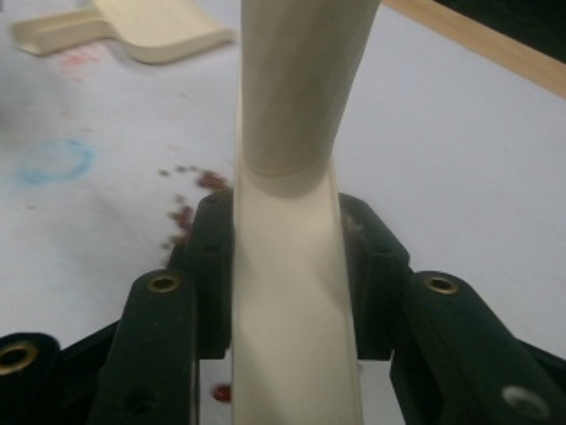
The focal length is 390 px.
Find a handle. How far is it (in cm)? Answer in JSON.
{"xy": [46, 34], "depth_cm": 34.7}
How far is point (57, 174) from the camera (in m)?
0.273
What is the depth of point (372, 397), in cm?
19.3
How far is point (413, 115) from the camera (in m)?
0.322
